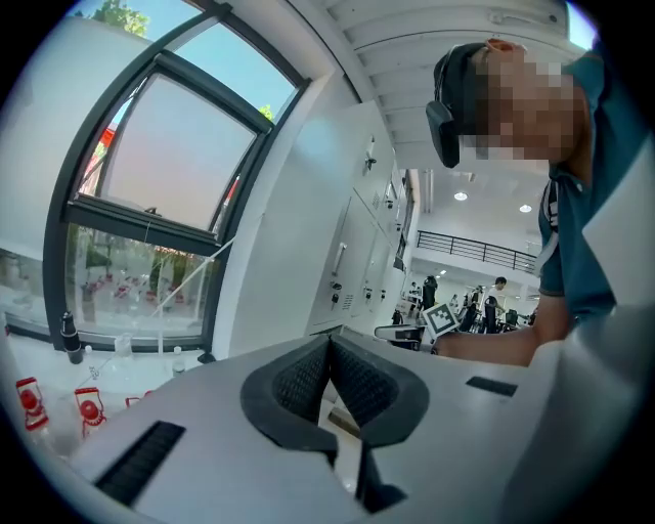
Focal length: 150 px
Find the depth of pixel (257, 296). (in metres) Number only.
0.629
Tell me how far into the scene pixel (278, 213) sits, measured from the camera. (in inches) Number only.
25.6
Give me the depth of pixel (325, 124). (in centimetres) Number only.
61.9
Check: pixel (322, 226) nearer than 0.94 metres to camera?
yes
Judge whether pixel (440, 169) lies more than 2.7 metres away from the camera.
no
